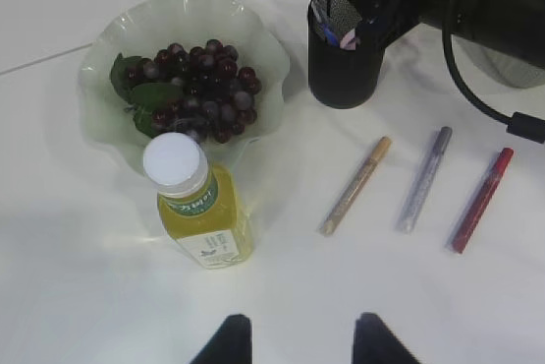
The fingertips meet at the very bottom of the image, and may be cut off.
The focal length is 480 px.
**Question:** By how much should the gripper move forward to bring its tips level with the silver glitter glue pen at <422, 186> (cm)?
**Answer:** Around 39.0 cm.

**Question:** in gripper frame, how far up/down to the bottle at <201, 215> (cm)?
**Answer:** Down 5.4 cm.

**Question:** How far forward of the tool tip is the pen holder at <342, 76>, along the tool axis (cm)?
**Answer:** Around 40.8 cm.

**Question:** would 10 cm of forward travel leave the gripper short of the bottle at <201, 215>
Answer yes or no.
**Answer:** Yes.

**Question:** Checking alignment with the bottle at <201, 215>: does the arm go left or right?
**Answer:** Left.

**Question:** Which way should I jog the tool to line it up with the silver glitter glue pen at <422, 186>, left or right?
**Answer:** Right.

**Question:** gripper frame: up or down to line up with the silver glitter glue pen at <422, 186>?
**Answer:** Down.

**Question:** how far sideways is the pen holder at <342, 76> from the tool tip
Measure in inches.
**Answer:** Right 1.8 in.

